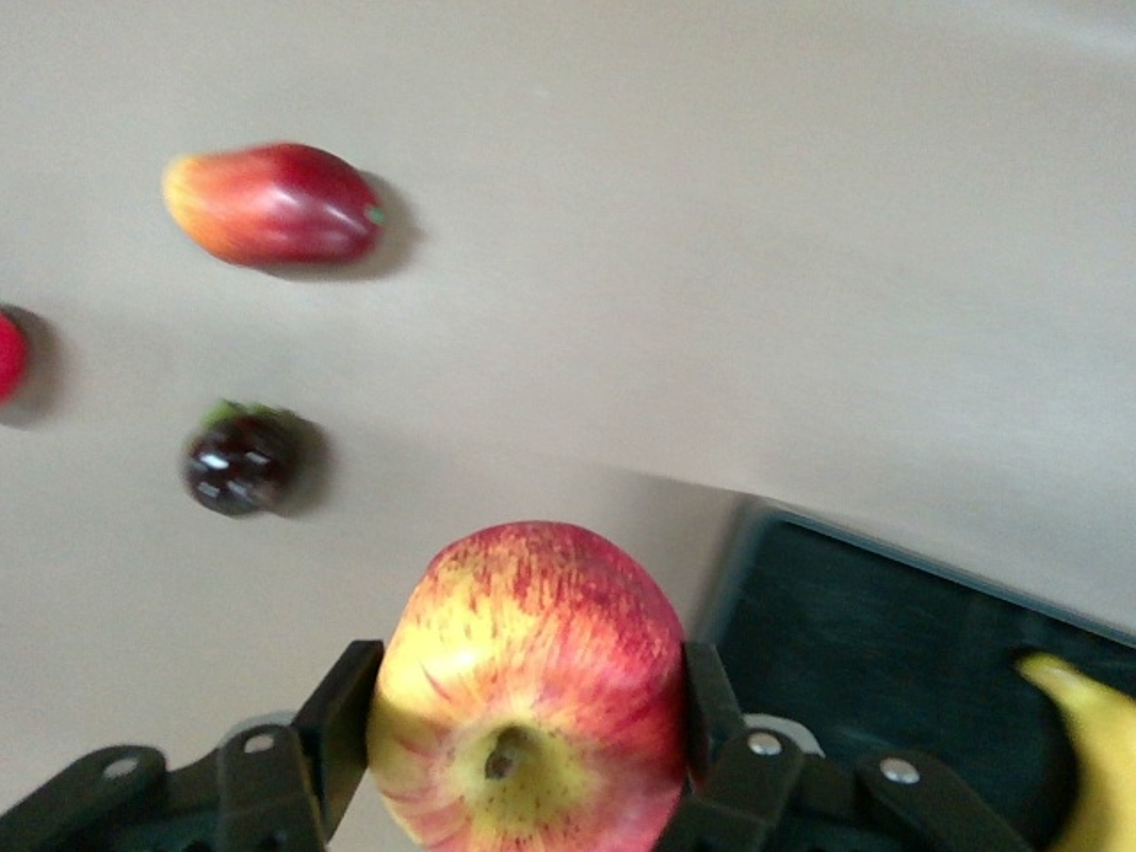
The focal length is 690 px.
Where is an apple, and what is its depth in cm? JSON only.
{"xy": [529, 705], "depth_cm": 12.7}
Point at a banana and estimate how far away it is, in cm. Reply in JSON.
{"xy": [1097, 714], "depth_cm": 34.6}
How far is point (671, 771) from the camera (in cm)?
13.5
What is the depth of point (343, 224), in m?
0.354
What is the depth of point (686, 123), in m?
0.370
